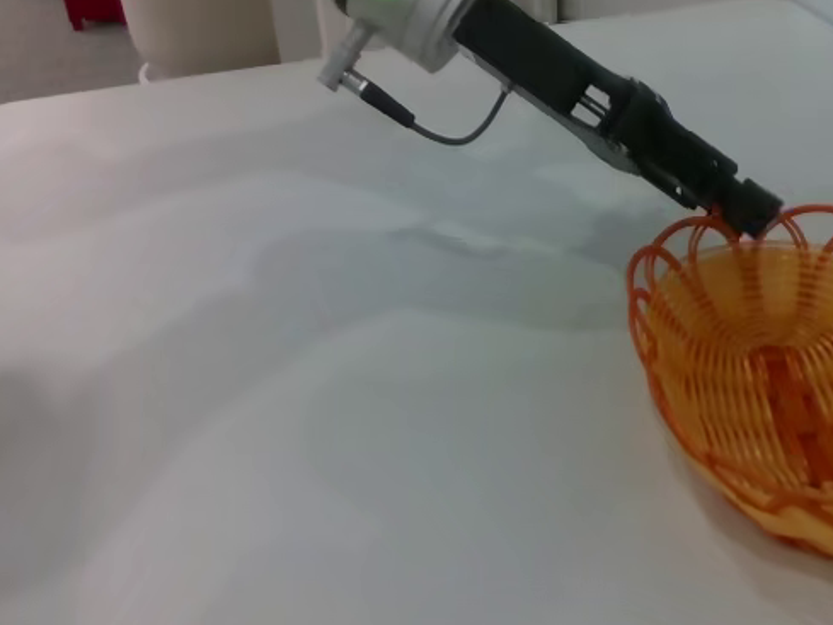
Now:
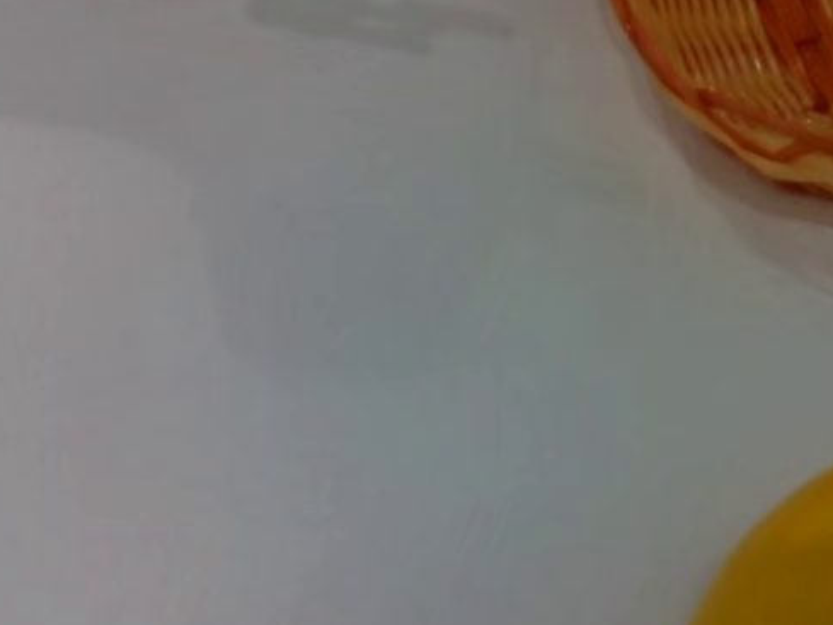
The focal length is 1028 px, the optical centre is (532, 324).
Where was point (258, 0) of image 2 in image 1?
[393, 369]
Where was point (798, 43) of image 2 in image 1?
[800, 435]
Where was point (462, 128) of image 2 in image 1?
[532, 473]
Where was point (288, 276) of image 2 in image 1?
[382, 570]
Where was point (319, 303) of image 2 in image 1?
[402, 593]
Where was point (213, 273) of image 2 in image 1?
[326, 562]
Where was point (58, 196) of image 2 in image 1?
[220, 495]
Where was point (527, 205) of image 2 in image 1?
[575, 534]
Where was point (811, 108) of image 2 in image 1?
[807, 483]
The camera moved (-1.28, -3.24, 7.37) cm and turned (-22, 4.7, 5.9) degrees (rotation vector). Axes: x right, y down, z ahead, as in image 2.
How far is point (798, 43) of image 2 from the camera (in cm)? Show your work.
Match in image 1: (800, 435)
Lens distortion: small
With the camera's turn undone = (800, 435) rotated by (22, -4.7, -5.9) degrees = (708, 10)
Parallax in x = 708 - 798 = -90 px
Pixels from centre = 708 - 532 = 176 px
Depth = (focal length · move right - pixels from centre · move ahead) / parallax = (1028 · (-1.28) - 176 · 7.37) / (-90) = (-1315.84 - 1297.12) / (-90) = -2612.96 / (-90) = 29.0 cm
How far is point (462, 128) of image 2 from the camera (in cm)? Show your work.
Match in image 1: (532, 473)
Lens distortion: small
With the camera's turn undone = (532, 473) rotated by (22, -4.7, -5.9) degrees = (441, 76)
Parallax in y = 76 - 128 = -52 px
Pixels from centre = 76 - 324 = -248 px
Depth = (focal length · move down - pixels from centre · move ahead) / parallax = (1028 · (-3.24) - (-248) · 7.37) / (-52) = (-3330.72 - (-1827.76)) / (-52) = -1502.96 / (-52) = 28.9 cm
